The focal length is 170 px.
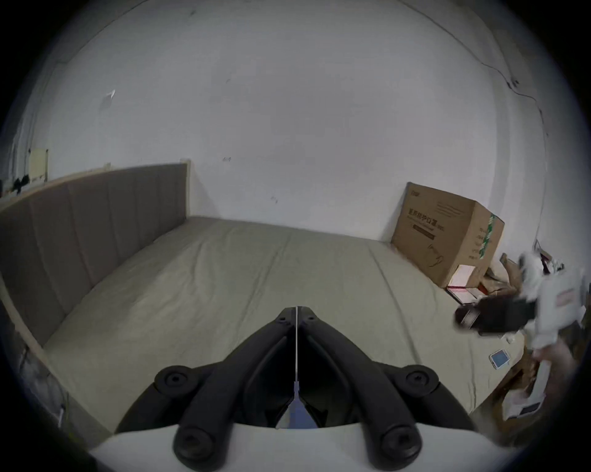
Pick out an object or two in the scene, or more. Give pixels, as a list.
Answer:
- grey padded headboard (88, 221)

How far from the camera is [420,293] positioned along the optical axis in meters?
0.63

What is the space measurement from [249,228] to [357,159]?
810 millimetres

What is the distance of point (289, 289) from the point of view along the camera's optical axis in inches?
21.94

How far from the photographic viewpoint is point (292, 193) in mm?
1080

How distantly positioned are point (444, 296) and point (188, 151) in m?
1.68

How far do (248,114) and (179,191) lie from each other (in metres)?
0.62

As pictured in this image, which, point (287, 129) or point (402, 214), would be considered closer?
point (287, 129)

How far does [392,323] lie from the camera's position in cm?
46.0

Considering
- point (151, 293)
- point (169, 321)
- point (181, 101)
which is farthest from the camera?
point (181, 101)

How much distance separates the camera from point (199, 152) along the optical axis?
0.92 m

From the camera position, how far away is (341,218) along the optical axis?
116.5cm

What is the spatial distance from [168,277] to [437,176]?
1.81 meters

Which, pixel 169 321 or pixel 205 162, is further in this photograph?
pixel 205 162

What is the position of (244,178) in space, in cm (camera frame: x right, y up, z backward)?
(-31.6, 36.4, -101.9)

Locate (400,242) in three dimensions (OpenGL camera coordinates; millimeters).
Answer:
(766, -45, -1143)

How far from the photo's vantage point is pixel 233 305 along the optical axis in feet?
1.45

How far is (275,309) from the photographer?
46.2cm
